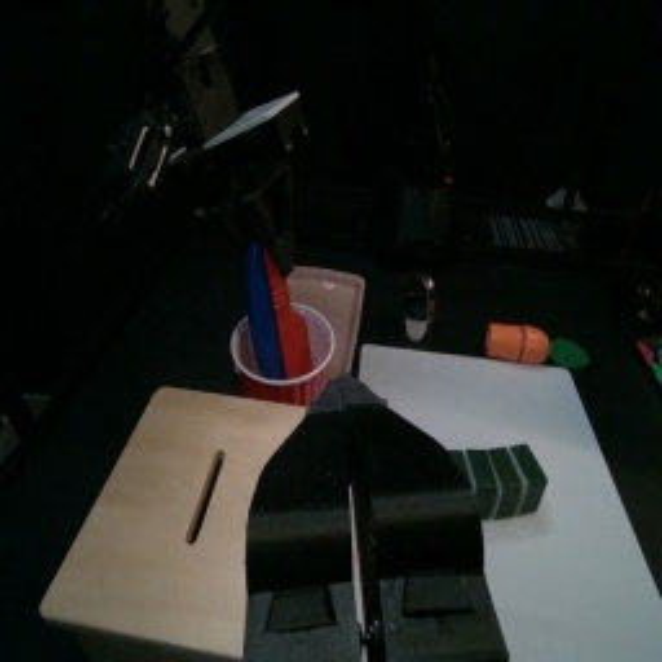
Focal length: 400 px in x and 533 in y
Query: Work out how far the spot at pixel [350, 368] is from the camera's viewpoint. (in inches) Roughly is fine.
Result: 26 in
Query: What is the direct line distance between the spot at pixel [464, 608] and the knife located at [262, 285] (inches)? Roughly is fine.
Result: 15 in
Query: What's the distance to the knife located at [262, 285] from the camera position (inches)? Roughly is fine.
Result: 17 in
Query: Given the spot at pixel [407, 389] and the spot at pixel [435, 107], return the one closer to the camera.
Result: the spot at pixel [407, 389]
